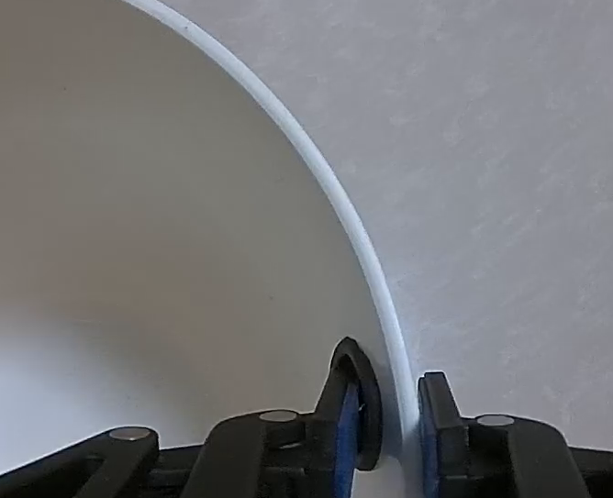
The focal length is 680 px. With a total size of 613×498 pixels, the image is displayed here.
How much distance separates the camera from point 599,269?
38.2 centimetres

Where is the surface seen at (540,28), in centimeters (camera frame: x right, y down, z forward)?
(16.2, -15.7, 44.4)

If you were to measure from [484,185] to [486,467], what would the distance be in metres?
0.323

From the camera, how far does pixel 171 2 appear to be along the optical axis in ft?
1.391

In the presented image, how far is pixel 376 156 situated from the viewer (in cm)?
39.6

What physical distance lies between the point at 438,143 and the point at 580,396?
6.78 inches

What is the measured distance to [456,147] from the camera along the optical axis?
15.86 inches

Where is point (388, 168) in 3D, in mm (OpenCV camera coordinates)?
(48, -47, 394)

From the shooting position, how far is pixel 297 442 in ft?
0.314

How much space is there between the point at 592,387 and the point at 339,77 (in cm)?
24.0

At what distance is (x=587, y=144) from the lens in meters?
0.414

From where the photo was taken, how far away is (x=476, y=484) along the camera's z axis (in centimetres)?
9.0

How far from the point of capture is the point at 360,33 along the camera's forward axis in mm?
426

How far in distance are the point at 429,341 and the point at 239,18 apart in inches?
9.27

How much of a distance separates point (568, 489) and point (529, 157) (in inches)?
14.22

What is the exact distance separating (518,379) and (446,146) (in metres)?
0.146

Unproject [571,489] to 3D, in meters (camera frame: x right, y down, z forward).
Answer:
(0.030, 0.029, 0.072)

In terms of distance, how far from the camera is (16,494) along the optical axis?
0.255ft
